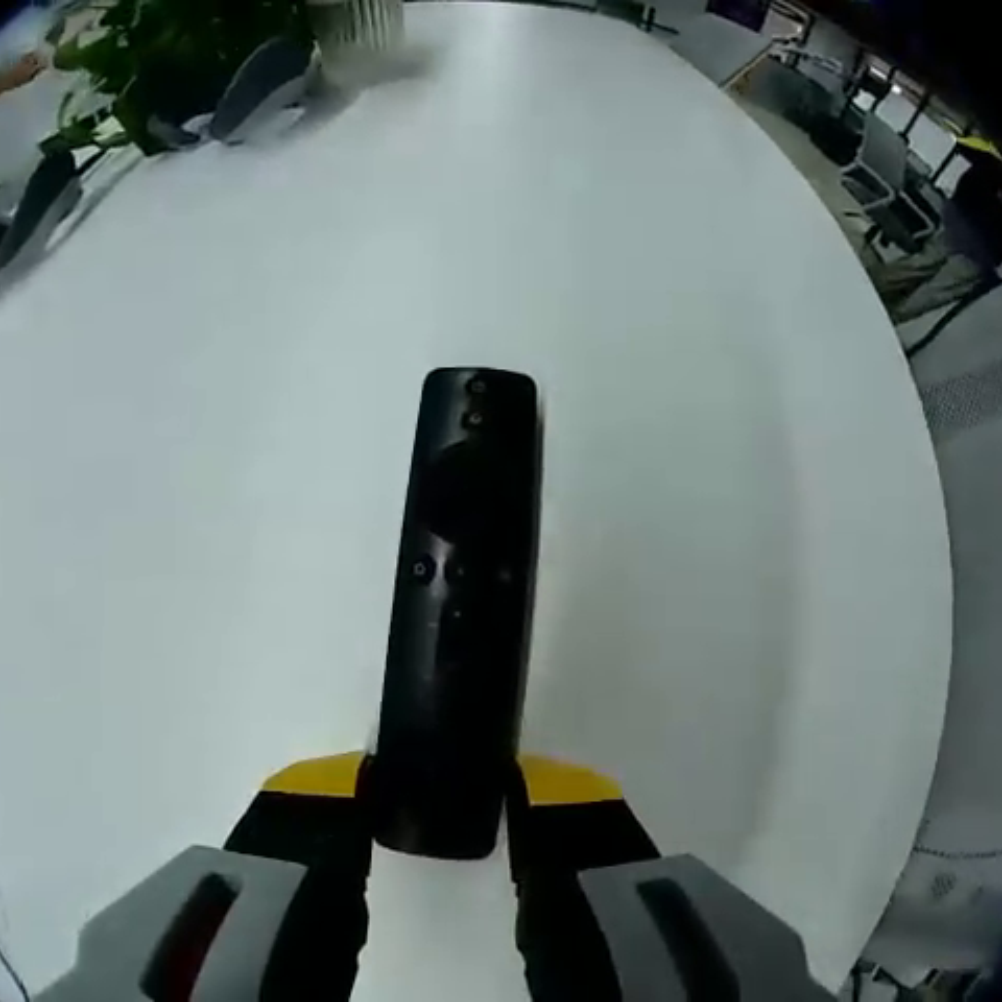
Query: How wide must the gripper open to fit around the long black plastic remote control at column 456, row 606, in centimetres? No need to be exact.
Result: 4cm.
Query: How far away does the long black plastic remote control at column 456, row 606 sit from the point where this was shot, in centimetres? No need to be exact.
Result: 11cm.
